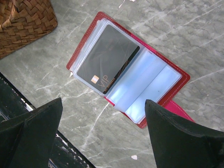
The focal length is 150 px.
Give me the fingertip distance to the card holder near (x=181, y=75).

114 millimeters

From fingertips to the dark grey VIP card near (x=108, y=59), what's the distance?

83 millimeters

